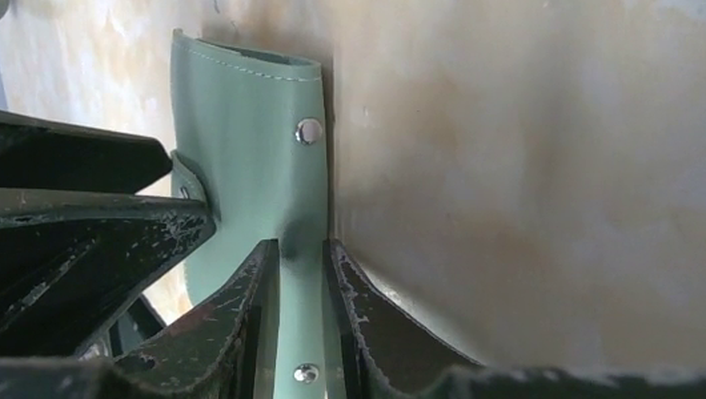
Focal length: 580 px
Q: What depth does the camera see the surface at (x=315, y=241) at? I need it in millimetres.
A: Along the camera's viewing axis, the surface at (x=315, y=241) is 152 millimetres out.
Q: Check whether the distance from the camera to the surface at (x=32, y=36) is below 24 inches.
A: yes
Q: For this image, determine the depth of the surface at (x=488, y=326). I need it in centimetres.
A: The depth of the surface at (x=488, y=326) is 12.0 centimetres.
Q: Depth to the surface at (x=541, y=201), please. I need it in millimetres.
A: The surface at (x=541, y=201) sits 102 millimetres from the camera.
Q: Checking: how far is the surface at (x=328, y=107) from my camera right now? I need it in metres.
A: The camera sees the surface at (x=328, y=107) at a depth of 0.143 metres.
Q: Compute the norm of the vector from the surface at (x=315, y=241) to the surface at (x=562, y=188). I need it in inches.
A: The direct distance between the surface at (x=315, y=241) and the surface at (x=562, y=188) works out to 2.8 inches.
